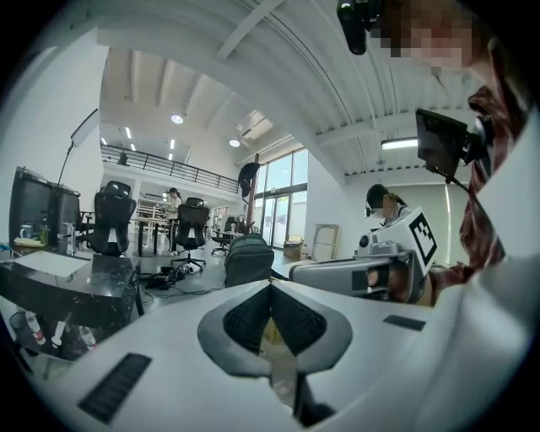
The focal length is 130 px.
The z-distance from the camera to pixel [294, 202] is 16.5 feet.
For pixel [324, 163] versus pixel [286, 159], closer to the camera is pixel [324, 163].
Pixel [320, 246] lies at roughly 12.2 feet from the camera.
In the comparison between pixel [271, 159] and pixel [328, 155], the closer to the camera is pixel [328, 155].
In this image, the depth of pixel [175, 170] is roughly 16.4 feet.
The actual distance between pixel [286, 159] and pixel [320, 246] is close to 13.6 feet.
Pixel [271, 159] lies at a distance from pixel [324, 163] of about 13.4 feet.
